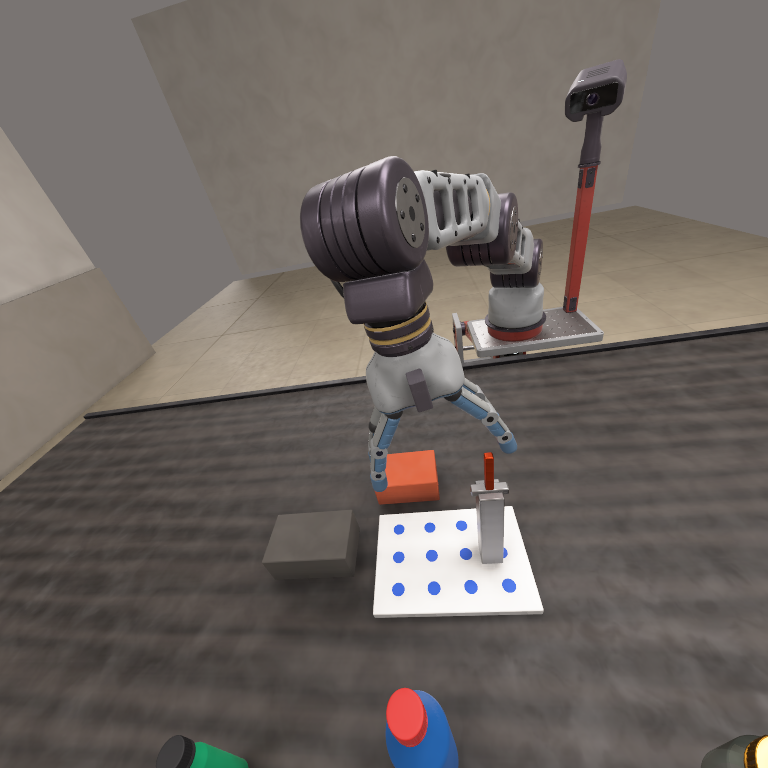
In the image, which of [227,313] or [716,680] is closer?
[716,680]

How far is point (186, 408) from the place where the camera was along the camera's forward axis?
1.006m

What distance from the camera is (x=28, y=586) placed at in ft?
1.970

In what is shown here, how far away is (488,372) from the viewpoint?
862mm

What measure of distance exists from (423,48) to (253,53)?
2360mm

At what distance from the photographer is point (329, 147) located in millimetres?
5200

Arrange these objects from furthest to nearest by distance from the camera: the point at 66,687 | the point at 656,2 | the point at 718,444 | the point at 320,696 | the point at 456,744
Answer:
1. the point at 656,2
2. the point at 718,444
3. the point at 66,687
4. the point at 320,696
5. the point at 456,744

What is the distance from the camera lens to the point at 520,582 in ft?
1.458

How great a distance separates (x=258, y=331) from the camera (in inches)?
150.61

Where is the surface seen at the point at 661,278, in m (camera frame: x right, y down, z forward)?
(2.502, -0.951, 2.989)

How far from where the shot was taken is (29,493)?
81.8 centimetres

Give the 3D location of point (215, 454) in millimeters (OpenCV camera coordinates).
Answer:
(-408, 171, 803)

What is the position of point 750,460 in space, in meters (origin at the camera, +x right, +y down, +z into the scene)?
(0.591, 0.123, 0.534)

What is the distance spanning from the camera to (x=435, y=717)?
268 mm

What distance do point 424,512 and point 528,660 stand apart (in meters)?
0.224

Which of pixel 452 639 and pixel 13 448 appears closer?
pixel 452 639

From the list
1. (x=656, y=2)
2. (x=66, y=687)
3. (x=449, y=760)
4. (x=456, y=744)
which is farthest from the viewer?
(x=656, y=2)

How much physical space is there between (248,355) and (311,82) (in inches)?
169.56

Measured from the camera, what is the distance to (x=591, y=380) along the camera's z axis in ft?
2.499

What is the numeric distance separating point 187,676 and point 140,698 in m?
0.059

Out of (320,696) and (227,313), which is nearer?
(320,696)

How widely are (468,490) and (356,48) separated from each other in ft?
20.444

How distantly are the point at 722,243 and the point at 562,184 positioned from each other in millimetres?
2722
